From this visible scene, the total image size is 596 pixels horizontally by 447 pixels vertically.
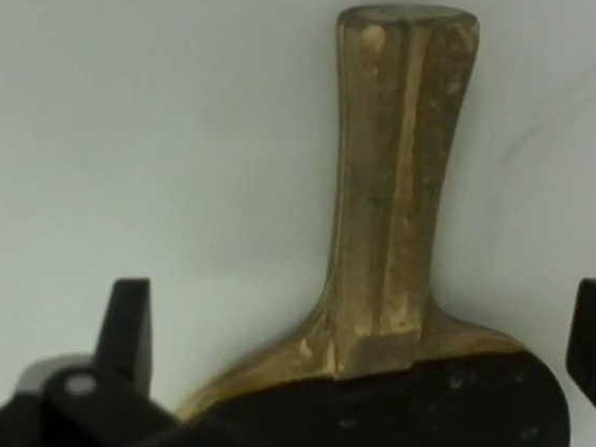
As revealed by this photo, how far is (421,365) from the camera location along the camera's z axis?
0.769ft

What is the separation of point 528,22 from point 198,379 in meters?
0.133

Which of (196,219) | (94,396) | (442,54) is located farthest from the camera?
(196,219)

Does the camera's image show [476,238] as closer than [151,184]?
No

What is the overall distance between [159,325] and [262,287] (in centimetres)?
3.1

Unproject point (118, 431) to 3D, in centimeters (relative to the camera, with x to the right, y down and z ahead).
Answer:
(-2.4, 2.8, 10.2)

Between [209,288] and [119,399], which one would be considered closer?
[119,399]

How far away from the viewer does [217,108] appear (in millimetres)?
191

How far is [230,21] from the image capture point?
0.183 meters

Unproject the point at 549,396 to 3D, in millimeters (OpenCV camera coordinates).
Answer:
(80, 55, 261)

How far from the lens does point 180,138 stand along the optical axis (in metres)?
0.191

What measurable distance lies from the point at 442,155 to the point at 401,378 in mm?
73

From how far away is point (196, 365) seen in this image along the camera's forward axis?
223mm

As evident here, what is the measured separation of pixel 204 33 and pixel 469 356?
0.409 ft

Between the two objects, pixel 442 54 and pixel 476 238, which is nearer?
pixel 442 54

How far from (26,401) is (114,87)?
88mm

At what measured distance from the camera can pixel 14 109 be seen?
0.567ft

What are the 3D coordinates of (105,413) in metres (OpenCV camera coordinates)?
(-0.027, 0.026, 0.106)

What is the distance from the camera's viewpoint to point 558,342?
273mm

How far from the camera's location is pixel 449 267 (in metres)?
0.242

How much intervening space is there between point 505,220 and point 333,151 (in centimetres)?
6.4

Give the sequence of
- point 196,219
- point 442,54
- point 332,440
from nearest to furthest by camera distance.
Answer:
point 442,54 < point 196,219 < point 332,440

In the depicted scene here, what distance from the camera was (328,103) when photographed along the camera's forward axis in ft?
0.662
